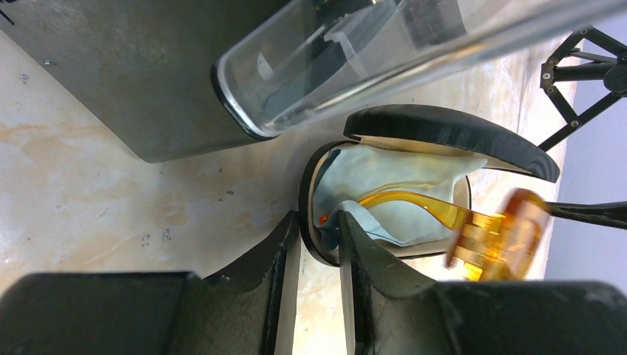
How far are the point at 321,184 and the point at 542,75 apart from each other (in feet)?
0.985

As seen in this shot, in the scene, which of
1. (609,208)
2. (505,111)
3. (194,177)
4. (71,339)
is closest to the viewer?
(71,339)

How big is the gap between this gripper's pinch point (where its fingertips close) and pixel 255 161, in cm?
4.0

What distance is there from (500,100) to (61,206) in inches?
12.82

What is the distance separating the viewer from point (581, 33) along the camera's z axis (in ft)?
0.885

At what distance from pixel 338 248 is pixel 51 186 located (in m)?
0.111

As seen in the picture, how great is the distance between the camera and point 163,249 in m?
0.116

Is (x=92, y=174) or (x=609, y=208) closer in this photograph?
(x=92, y=174)

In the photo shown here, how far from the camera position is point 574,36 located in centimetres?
27.7

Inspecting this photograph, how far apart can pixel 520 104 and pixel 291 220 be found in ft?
1.009

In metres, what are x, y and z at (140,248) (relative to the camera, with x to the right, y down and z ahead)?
(-0.063, 0.025, 0.112)

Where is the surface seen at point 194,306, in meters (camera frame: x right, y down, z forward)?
(-0.015, 0.015, 0.037)

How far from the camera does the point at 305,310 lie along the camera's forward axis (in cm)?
17.0

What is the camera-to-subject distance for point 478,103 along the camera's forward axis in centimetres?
26.4

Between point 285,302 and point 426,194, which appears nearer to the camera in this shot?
point 285,302

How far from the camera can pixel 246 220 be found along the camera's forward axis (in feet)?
0.452

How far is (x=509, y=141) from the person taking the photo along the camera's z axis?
0.425ft

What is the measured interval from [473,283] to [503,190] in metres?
0.348

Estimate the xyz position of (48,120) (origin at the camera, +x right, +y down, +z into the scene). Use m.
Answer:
(-0.077, -0.016, 0.090)

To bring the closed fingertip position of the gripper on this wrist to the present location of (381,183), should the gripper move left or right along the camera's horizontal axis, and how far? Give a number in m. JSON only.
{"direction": "right", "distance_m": 0.032}

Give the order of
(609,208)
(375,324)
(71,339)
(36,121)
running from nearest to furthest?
1. (71,339)
2. (375,324)
3. (36,121)
4. (609,208)

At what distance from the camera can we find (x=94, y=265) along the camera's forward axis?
4.05 inches

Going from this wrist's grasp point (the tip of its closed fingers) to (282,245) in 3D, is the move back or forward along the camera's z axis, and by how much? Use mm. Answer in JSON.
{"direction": "back", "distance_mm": 49}

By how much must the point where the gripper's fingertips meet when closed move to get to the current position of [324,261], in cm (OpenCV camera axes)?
(0.3, 2.1, 0.3)

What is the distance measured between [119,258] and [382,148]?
119mm

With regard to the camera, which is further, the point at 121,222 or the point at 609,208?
the point at 609,208

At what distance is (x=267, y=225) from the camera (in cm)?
14.5
